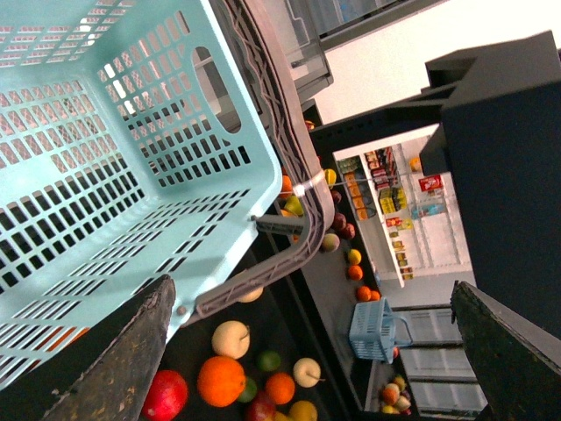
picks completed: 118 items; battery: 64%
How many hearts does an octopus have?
An octopus has three hearts.
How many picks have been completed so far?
118 items have been picked so far.
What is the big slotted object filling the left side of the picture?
a pale teal plastic basket
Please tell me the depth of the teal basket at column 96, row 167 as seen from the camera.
43.8 centimetres
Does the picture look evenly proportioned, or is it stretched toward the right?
It looks strongly stretched and distorted toward the right side.
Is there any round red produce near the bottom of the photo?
Yes, there is round red produce near the bottom.
